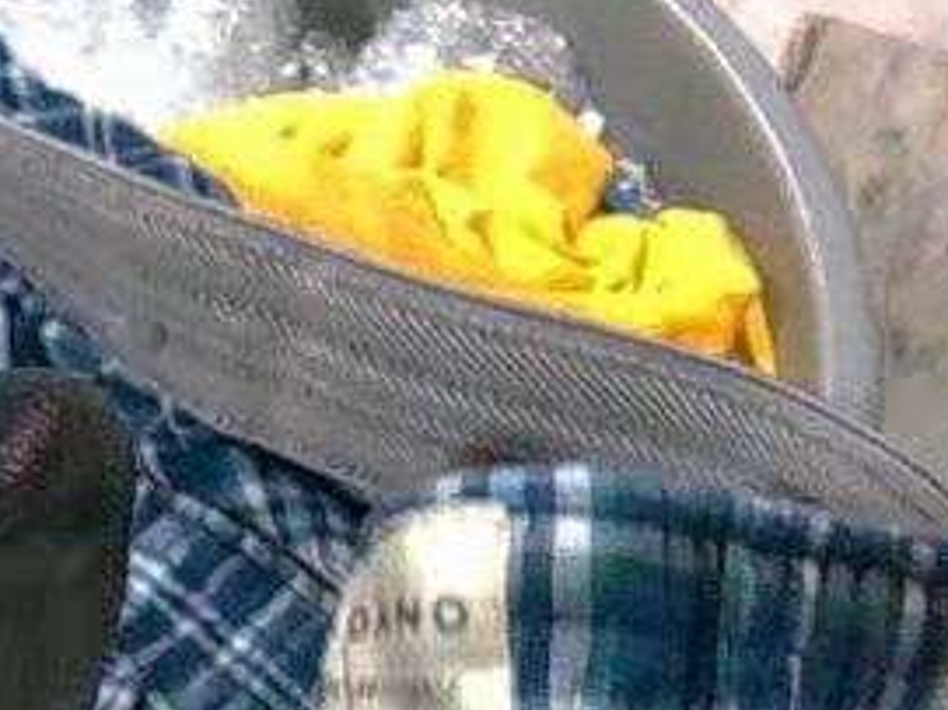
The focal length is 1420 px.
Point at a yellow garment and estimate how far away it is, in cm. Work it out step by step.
Pixel: (467, 183)
Edge pixels: (231, 109), (746, 256)
Apparent size = √((746 - 231)² + (256 - 109)²) = 536 px
Physical size ≈ 12.4 cm
Distance from the camera = focal length × physical size / apparent size = 1420 × 12.4 / 536 = 32.9 cm
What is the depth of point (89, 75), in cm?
35.0
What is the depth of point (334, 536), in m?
0.215
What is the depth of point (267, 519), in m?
0.217
